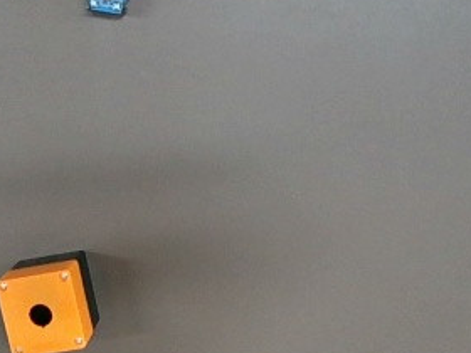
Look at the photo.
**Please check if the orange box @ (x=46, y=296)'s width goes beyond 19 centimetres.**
nope

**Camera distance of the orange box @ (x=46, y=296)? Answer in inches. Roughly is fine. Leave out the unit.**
24

